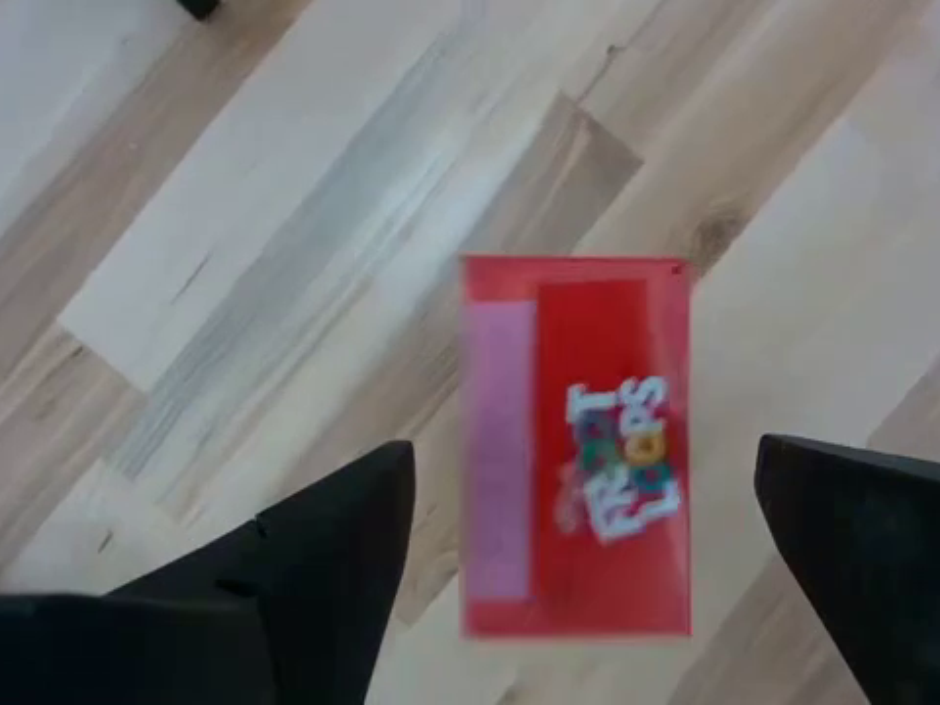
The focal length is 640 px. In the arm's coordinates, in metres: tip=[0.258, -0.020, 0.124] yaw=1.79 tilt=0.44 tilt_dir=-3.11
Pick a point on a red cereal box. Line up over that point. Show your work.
Red cereal box: at (574, 541)
Going straight down, the gripper lands at: (581, 466)
Error right in the image ≈ -0.001 m
Error up in the image ≈ -0.014 m
Image right, in the arm's axes = (cos(yaw), sin(yaw)) = (cos(1.79), sin(1.79)) = (-0.217, 0.976)
Image up, in the arm's axes = (-sin(yaw), cos(yaw)) = (-0.976, -0.217)
Move = error right · image right + error up · image up = -0.001 · (-0.217, 0.976) + (-0.014) · (-0.976, -0.217) = (0.014, 0.002) m
New position = tip + move = (0.258, -0.020) + (0.014, 0.002) = (0.272, -0.018) m
Distance to move = √(0.014² + 0.002²) = 0.014 m
Lined up before the move (within 0.02 m)? 0.014 < 0.02, so yes
